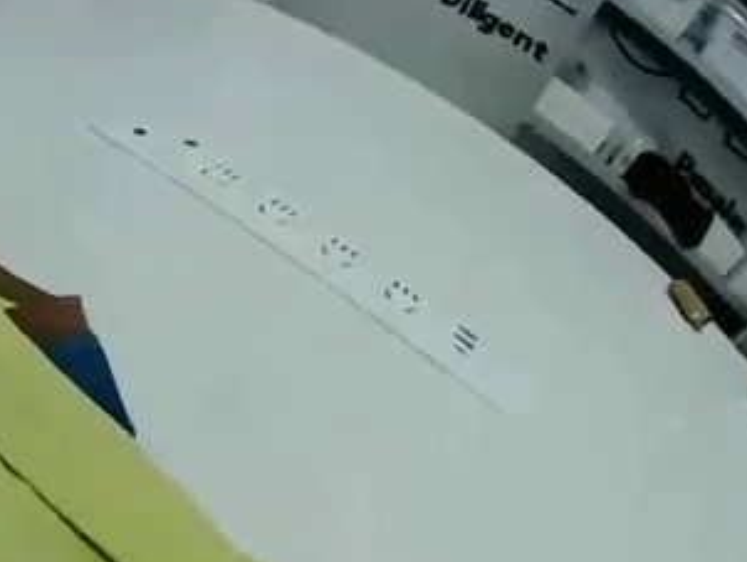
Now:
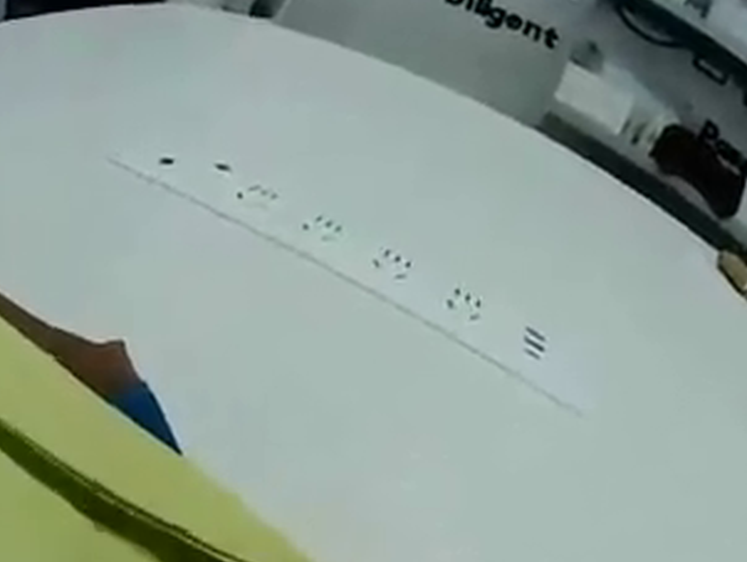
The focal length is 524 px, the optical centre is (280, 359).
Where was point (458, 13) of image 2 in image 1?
[451, 15]
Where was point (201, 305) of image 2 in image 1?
[156, 273]
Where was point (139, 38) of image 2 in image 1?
[132, 4]
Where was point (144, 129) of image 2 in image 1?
[123, 99]
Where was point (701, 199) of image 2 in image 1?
[665, 226]
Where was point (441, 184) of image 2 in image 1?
[401, 182]
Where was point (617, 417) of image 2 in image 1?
[539, 421]
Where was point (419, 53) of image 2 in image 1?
[406, 48]
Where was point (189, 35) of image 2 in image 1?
[181, 7]
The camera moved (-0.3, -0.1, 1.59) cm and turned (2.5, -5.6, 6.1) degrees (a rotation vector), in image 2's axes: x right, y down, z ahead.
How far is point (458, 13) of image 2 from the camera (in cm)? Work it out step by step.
Match in image 1: (451, 15)
Lens distortion: too large to triangulate
Depth by eye ≈ 185.9 cm
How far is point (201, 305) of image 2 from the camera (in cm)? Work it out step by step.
Match in image 1: (156, 273)
Lens distortion: small
Without the rotation = (156, 273) rotated by (-2.5, 5.6, -6.1) degrees = (203, 308)
Parallax in y = 308 - 305 = 3 px, too small to triangulate
Depth by eye ≈ 20.8 cm
